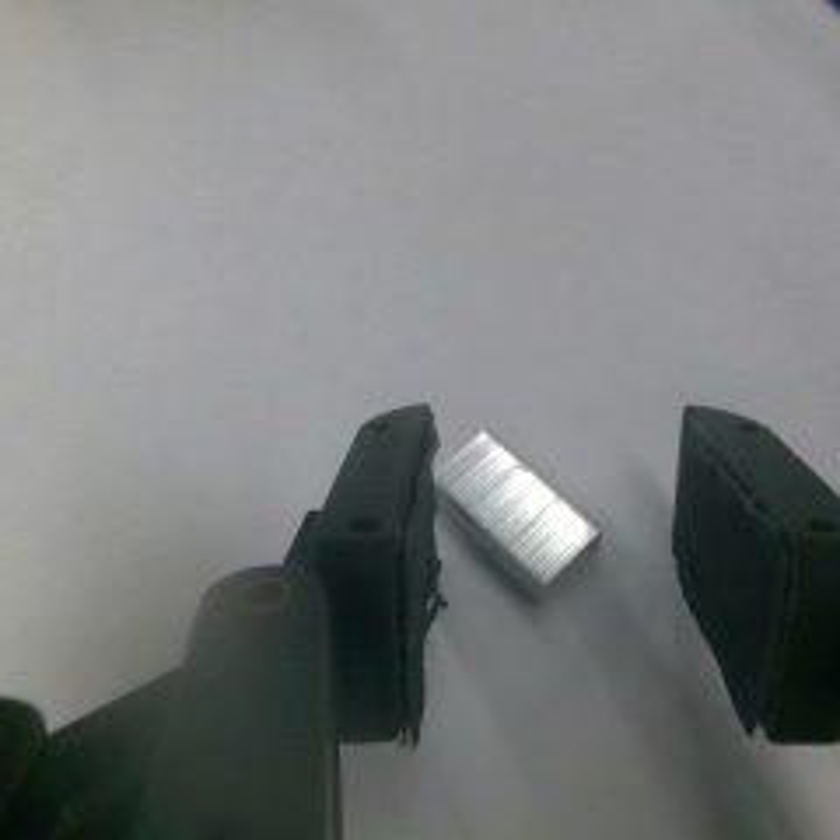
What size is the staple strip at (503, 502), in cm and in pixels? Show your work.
Real span ≈ 2.5 cm
Endpoints: (456, 454), (567, 566)
Span in the image = √((567 - 456)² + (566 - 454)²) = 158 px
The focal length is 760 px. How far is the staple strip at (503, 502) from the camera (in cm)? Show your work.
Distance from the camera = focal length × real span / span in the image = 760 × 2.5 / 158 = 12.0 cm
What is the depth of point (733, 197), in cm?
15.1
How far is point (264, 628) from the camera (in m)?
0.061
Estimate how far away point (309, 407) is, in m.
0.132
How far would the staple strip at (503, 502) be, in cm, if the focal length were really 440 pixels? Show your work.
Distance from the camera = focal length × real span / span in the image = 440 × 2.5 / 158 = 7.0 cm
